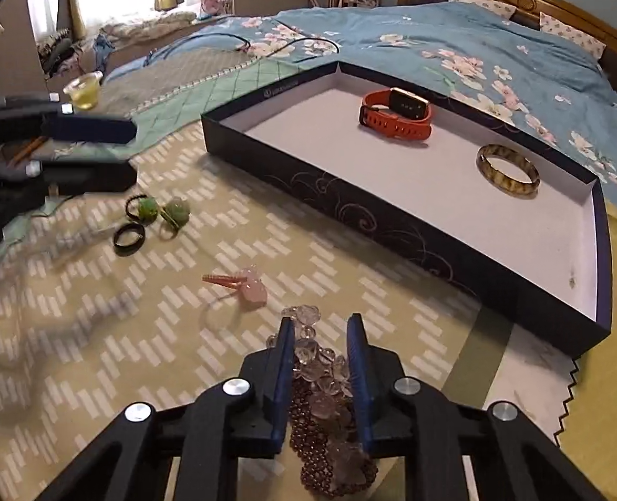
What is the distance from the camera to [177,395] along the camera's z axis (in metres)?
0.12

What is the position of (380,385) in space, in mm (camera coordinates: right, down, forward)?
(18, 35, 78)

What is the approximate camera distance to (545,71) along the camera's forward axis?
94.2cm

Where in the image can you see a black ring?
(129, 238)

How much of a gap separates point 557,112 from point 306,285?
91.5cm

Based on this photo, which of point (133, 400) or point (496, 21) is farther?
point (496, 21)

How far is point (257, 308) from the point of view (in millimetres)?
154

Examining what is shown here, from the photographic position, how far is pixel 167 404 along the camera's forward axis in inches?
4.73

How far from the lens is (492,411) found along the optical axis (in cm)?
6.2

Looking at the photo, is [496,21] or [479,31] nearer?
[479,31]

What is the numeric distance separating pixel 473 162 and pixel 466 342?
16.8 centimetres

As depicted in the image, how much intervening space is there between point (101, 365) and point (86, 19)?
2.58 m

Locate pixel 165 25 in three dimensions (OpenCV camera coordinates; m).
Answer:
(-0.961, -1.484, 1.602)

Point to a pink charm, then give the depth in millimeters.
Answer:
[246, 289], 160 millimeters

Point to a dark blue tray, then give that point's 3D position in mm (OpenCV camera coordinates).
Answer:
[370,219], at (34, -17, 174)

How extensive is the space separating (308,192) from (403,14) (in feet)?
5.04

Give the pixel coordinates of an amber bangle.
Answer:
[509, 169]

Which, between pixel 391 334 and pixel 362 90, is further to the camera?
pixel 362 90

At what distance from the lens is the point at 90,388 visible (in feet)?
0.39

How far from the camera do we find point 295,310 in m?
0.15

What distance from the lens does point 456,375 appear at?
131 mm

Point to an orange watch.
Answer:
[396, 114]
